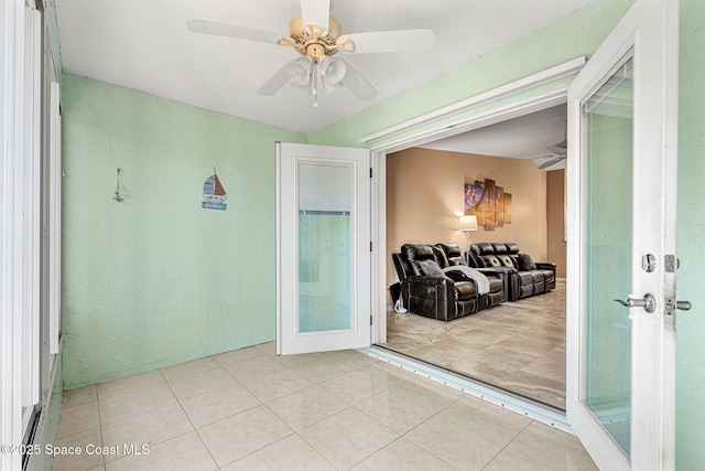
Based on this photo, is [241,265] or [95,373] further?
[241,265]

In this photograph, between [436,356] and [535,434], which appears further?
[436,356]

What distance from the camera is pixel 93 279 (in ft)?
8.28

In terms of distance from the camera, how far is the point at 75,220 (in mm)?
2461

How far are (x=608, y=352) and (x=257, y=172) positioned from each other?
328 centimetres

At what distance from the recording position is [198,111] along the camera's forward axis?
3.11m

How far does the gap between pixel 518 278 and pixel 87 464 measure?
5708 mm

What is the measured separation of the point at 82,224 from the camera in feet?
8.16

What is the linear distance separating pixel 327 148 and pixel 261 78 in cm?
82

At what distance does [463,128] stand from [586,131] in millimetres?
934

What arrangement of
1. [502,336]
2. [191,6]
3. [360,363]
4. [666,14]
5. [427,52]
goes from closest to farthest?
[666,14], [191,6], [427,52], [360,363], [502,336]

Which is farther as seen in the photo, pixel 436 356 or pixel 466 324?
pixel 466 324

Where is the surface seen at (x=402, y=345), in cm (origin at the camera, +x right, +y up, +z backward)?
(53, -116, -333)

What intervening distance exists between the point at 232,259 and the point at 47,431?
1907mm

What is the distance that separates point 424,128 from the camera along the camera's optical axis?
271cm

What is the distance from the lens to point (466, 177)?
620cm

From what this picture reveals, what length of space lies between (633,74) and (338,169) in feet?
7.50

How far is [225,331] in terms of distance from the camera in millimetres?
3281

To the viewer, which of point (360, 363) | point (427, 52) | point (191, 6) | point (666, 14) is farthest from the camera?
point (360, 363)

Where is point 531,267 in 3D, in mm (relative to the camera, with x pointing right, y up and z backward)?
(3462, -618, -6121)

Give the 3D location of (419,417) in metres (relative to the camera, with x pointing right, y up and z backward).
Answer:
(0.43, -1.18, -2.05)

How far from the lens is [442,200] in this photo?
229 inches

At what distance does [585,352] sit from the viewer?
1729 mm
